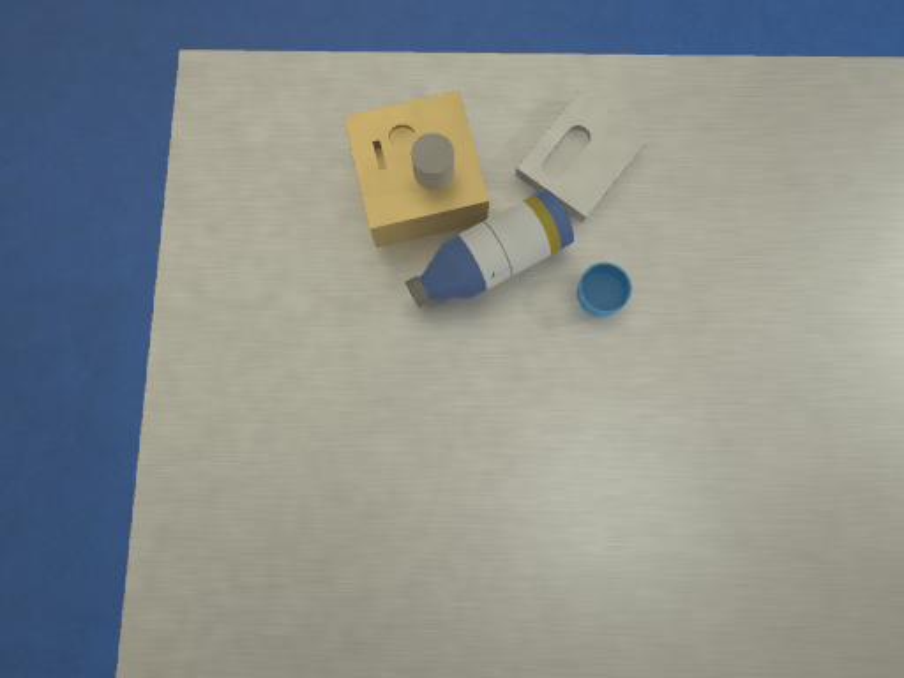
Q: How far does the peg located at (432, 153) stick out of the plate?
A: 1.5 in
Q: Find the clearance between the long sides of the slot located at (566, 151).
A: 1.0 in
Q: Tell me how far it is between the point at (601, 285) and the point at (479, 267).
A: 5.5 in
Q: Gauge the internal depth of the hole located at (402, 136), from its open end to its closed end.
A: 0.3 in
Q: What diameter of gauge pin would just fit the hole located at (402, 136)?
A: 1.1 in
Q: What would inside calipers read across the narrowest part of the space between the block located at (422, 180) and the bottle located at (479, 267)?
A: 0.3 in
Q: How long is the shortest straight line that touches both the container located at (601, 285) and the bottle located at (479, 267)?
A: 1.2 in
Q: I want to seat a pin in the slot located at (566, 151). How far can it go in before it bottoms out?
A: 0.4 in
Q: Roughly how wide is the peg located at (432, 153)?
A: 1.6 in
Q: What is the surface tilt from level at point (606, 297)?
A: 0°
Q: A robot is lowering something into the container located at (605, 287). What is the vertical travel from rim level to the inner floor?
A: 0.9 in
